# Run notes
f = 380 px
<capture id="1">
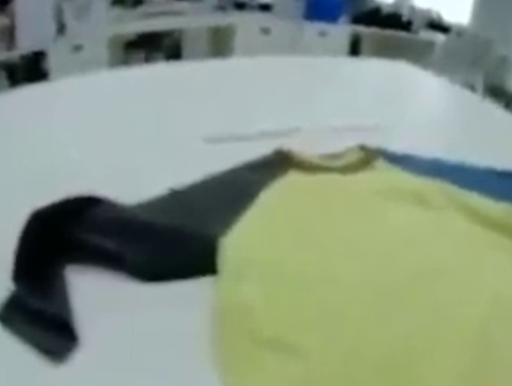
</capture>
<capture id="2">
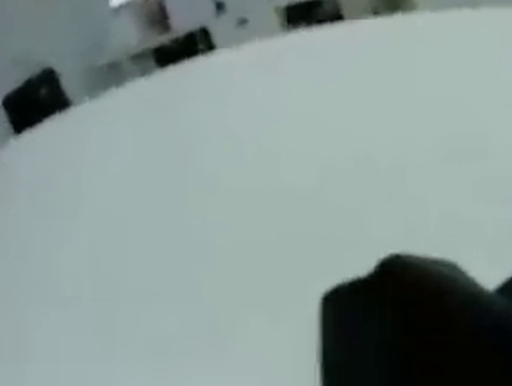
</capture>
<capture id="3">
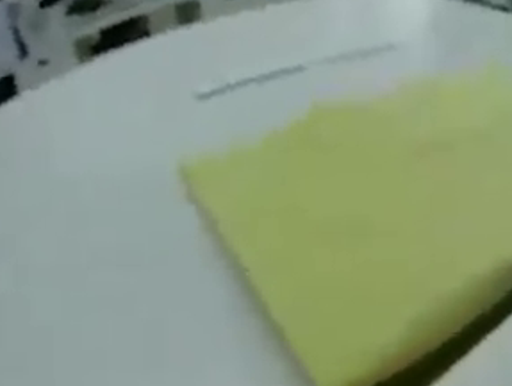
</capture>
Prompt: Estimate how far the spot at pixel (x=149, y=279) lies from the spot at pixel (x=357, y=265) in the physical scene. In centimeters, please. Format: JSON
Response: {"estimate_cm": 11}

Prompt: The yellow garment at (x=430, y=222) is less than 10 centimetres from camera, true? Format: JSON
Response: {"estimate": false}

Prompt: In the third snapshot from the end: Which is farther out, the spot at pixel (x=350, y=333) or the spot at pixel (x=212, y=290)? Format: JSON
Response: {"estimate": "spot at pixel (x=212, y=290)"}

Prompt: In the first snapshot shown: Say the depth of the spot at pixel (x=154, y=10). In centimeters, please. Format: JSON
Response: {"estimate_cm": 454}

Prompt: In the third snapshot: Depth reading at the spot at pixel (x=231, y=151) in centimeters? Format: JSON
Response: {"estimate_cm": 29}

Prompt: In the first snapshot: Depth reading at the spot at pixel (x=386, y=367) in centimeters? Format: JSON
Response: {"estimate_cm": 20}

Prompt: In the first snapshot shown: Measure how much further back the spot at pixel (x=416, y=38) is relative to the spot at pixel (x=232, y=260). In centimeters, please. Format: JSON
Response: {"estimate_cm": 220}

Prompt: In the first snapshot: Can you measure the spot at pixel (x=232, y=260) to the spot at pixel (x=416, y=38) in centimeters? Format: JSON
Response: {"estimate_cm": 277}

